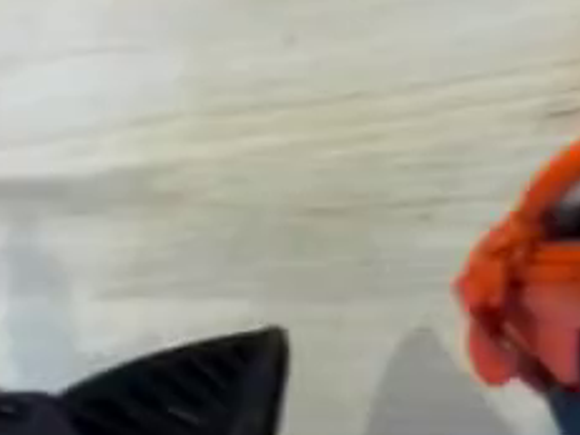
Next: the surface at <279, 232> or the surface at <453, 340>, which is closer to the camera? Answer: the surface at <453, 340>
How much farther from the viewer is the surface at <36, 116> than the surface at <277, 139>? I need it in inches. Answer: about 2.6 inches
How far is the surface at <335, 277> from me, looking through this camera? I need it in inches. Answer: about 11.3 inches
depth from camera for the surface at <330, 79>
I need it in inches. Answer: about 11.9 inches
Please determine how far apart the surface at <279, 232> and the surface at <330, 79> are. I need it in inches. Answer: about 2.1 inches
